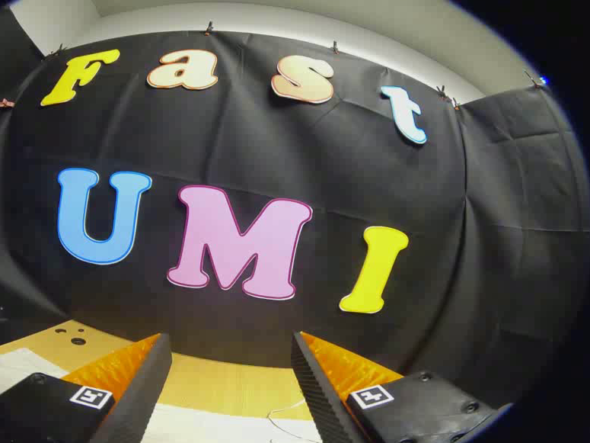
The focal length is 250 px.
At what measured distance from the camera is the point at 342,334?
2.370 ft

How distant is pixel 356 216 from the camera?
0.721 metres

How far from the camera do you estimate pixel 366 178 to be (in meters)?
0.731

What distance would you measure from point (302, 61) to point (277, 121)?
1.086ft

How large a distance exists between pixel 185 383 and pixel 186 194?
2.042ft

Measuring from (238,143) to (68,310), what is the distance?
2.820 feet

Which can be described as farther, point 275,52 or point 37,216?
point 275,52

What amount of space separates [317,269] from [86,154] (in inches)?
32.08

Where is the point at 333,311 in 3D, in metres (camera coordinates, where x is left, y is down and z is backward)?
(-0.133, 0.308, -0.709)

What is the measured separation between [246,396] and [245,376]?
11.9 centimetres

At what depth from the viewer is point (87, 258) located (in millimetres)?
520

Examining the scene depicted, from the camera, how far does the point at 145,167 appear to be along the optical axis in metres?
0.585

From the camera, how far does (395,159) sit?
76.3 centimetres

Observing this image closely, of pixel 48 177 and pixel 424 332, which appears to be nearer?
pixel 48 177

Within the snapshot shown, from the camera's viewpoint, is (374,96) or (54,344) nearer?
(54,344)

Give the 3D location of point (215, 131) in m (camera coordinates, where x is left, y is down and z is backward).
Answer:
(0.213, -0.297, -0.633)

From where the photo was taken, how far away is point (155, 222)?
1.957 ft

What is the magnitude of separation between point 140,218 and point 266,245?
1.206 ft

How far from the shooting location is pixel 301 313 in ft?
2.253

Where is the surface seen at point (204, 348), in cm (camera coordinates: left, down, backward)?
(26.2, 45.9, -63.7)

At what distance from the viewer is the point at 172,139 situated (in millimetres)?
604
